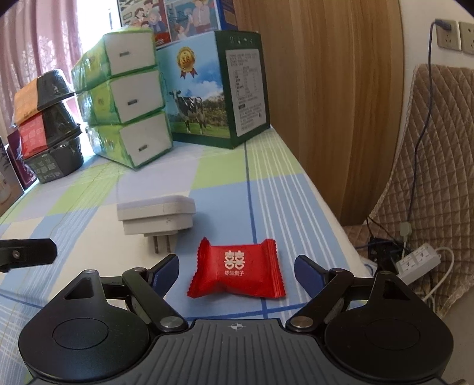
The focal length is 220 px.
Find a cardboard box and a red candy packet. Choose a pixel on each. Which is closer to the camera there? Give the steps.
Cardboard box: pixel (214, 82), depth ≈ 30.3 cm
Red candy packet: pixel (244, 269), depth ≈ 15.0 cm
Compare the depths: 15.0 < 30.3
Closer: red candy packet
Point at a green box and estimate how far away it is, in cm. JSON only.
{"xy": [135, 143], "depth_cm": 34.1}
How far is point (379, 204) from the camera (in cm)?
60.7
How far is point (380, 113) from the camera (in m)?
0.518
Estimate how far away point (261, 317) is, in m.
0.140
